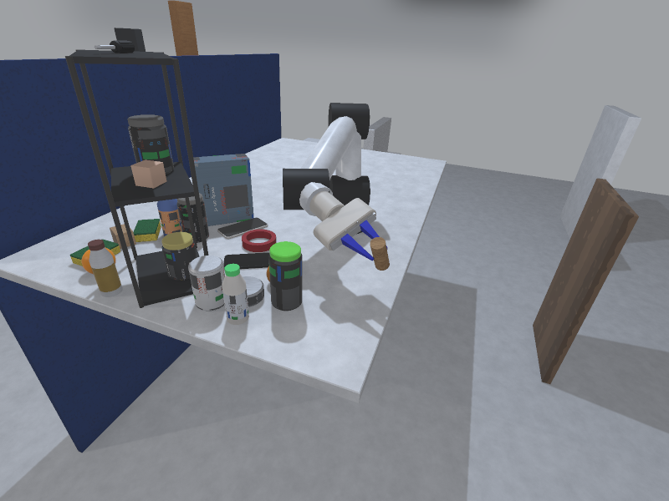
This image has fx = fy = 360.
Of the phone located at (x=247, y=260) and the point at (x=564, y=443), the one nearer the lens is the phone located at (x=247, y=260).
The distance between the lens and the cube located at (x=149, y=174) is 747 mm.
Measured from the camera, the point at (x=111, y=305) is 822 mm away.
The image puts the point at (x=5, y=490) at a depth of 1242 mm.
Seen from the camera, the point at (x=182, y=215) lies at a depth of 1031 mm.
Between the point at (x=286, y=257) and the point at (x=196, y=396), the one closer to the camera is the point at (x=286, y=257).
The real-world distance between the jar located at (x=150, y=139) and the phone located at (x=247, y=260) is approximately 381 mm.
